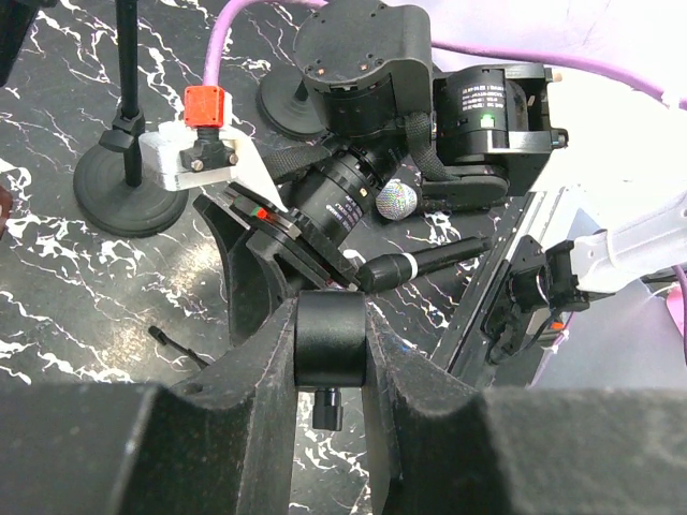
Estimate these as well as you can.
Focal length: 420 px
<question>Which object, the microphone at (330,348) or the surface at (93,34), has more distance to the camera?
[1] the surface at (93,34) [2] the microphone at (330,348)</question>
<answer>[1] the surface at (93,34)</answer>
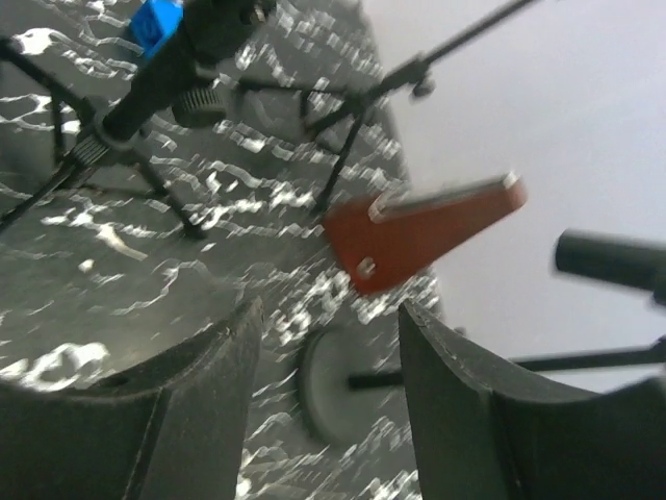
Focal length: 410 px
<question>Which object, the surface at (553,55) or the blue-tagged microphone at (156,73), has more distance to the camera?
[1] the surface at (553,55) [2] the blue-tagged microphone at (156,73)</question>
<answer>[1] the surface at (553,55)</answer>
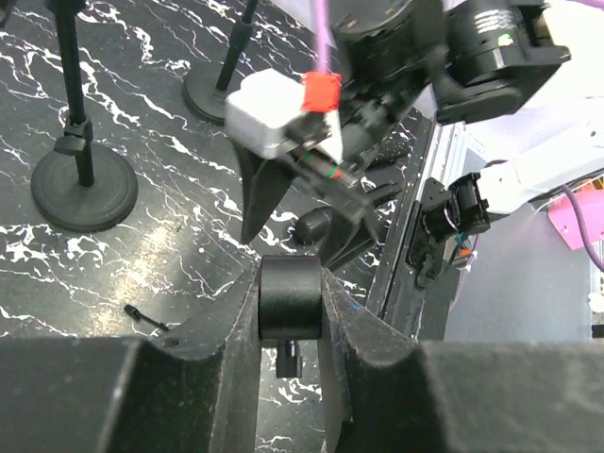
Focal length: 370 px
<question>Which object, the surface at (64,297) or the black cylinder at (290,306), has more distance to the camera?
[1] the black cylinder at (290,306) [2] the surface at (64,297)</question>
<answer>[2] the surface at (64,297)</answer>
